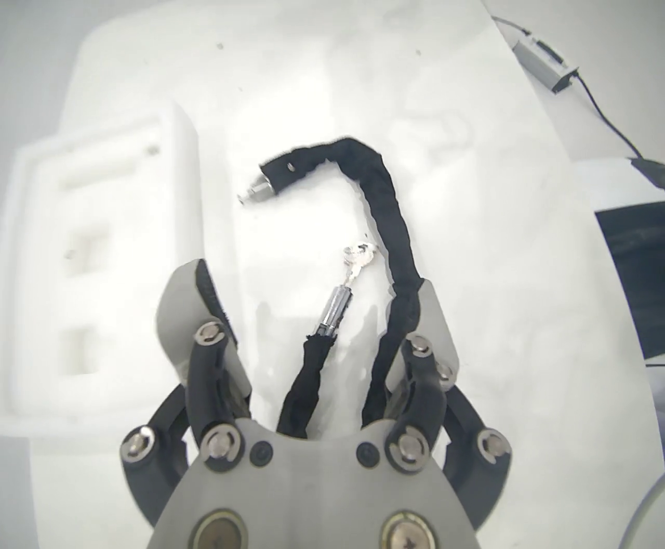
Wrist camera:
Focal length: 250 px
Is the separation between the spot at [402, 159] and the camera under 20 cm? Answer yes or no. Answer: No
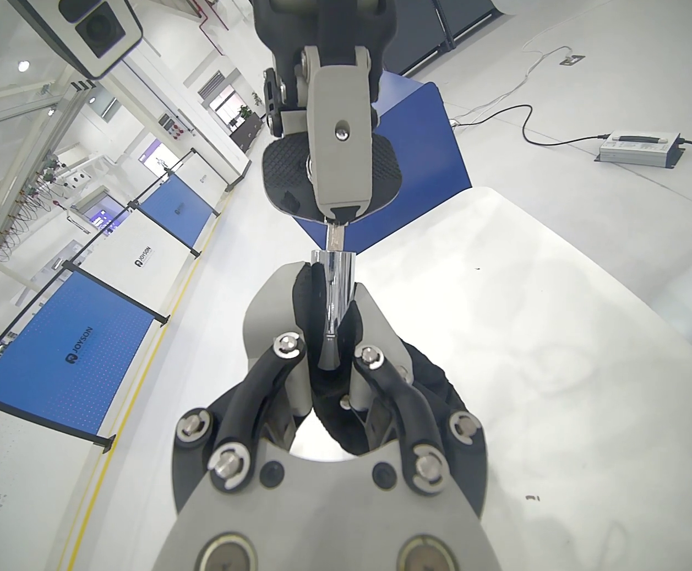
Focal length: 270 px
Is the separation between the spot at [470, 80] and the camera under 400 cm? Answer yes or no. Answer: Yes
